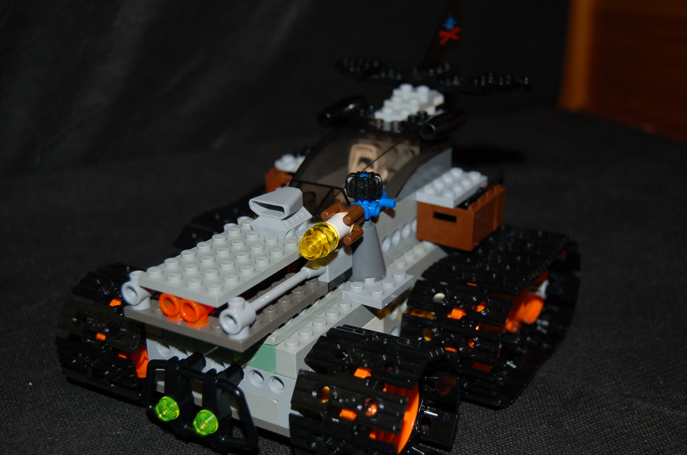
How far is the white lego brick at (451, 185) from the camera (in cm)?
36.6
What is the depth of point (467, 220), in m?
0.361
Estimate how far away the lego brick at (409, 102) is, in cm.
39.2
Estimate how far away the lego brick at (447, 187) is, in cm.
36.6
